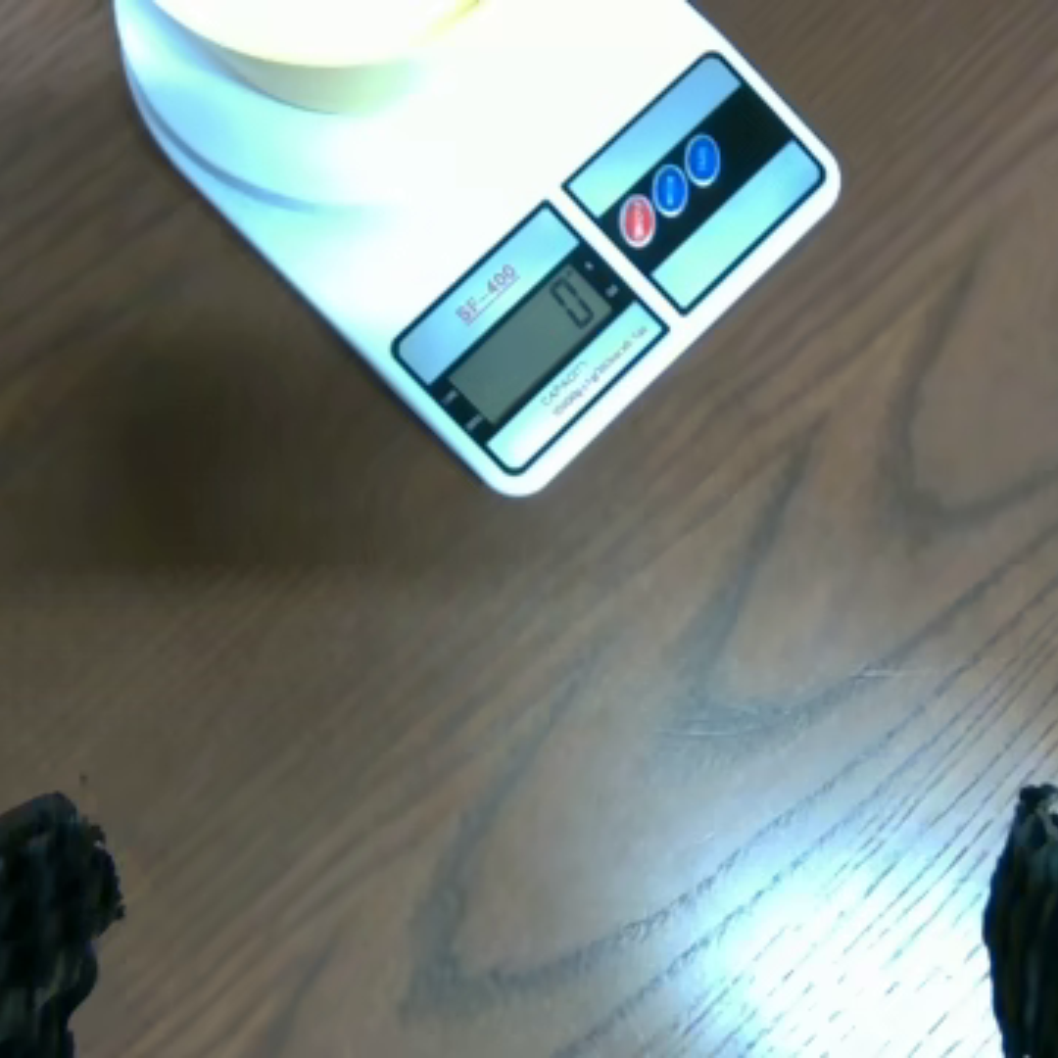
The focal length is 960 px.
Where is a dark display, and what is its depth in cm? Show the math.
Position in the image: (565, 310)
Endpoints: (472, 403), (588, 287)
Size in pixels = √((588 − 472)² + (403 − 287)²) = 164 px
True size ≈ 5.0 cm
Depth = focal length × true size / size in pixels = 960 × 5.0 / 164 = 29.3 cm
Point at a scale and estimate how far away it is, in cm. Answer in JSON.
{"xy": [527, 221], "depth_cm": 29.0}
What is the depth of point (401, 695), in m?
0.294
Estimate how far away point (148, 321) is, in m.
0.307
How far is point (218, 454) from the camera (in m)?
0.302
